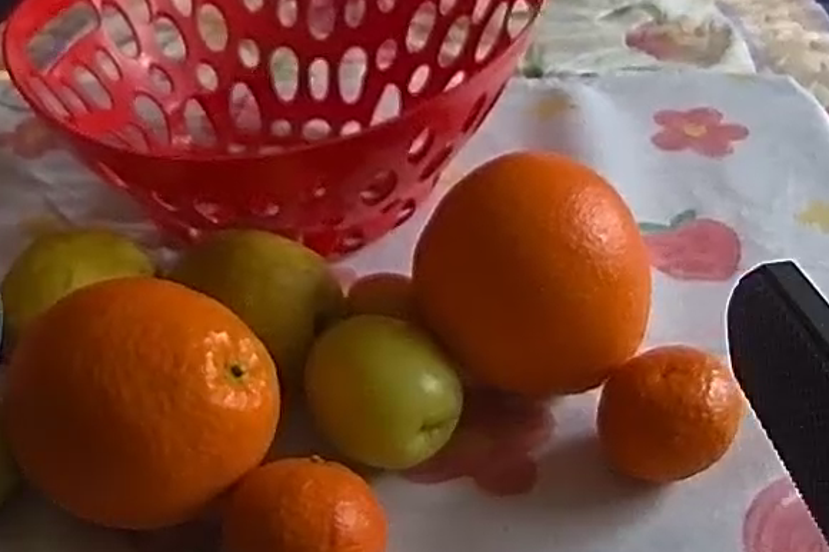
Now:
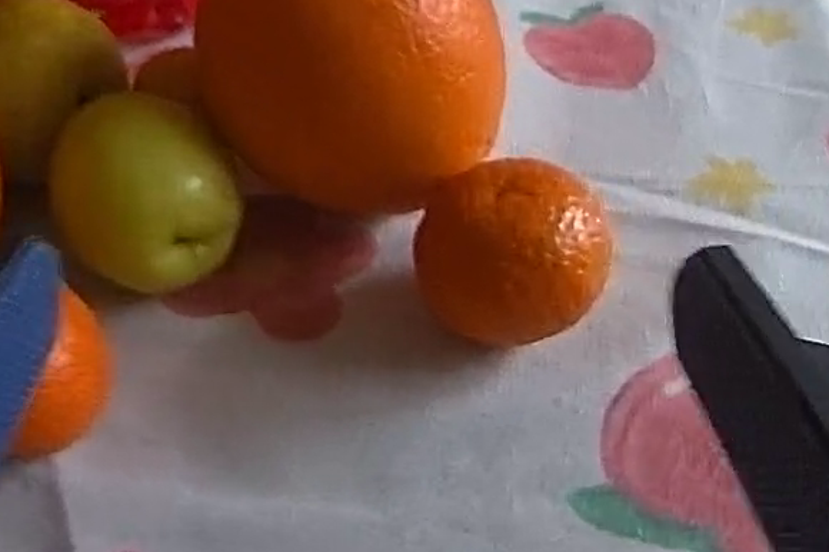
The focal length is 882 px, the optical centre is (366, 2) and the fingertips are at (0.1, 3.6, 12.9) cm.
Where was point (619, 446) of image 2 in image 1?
[757, 543]
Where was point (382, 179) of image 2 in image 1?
[575, 372]
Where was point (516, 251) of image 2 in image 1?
[683, 414]
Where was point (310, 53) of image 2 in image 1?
[523, 286]
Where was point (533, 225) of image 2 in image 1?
[692, 394]
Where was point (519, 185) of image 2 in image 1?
[677, 367]
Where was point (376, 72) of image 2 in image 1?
[576, 296]
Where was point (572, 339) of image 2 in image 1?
[714, 471]
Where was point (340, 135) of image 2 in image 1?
[548, 343]
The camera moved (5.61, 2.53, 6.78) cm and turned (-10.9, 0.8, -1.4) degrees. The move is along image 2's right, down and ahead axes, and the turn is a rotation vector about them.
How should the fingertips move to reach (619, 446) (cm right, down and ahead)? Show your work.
In image 1: (757, 543)
Lens distortion: too large to triangulate
Estimated depth ≈ 17.3 cm
Right of the camera ≈ 5.7 cm
Down from the camera ≈ 9.9 cm
From the fingertips = (right, down, depth) - fingertips = (5.7, 9.9, 17.3) - (0.1, 3.6, 12.9) = (5.6, 6.3, 4.4) cm
Would the fingertips close on that exact spot? no
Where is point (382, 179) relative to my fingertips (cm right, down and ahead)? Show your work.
In image 1: (575, 372)
Lens distortion: too large to triangulate
Estimated depth ≈ 20.8 cm
Right of the camera = (x - centre x) × depth / focal length = (382 - 366) × 20.8 / 882 = 0.4 cm
Down from the camera = (y - centre y) × depth / focal length = (179 - 2) × 20.8 / 882 = 4.2 cm
From the fingertips = (right, down, depth) - fingertips = (0.4, 4.2, 20.8) - (0.1, 3.6, 12.9) = (0.3, 0.6, 7.9) cm
Would the fingertips close on that exact spot? no
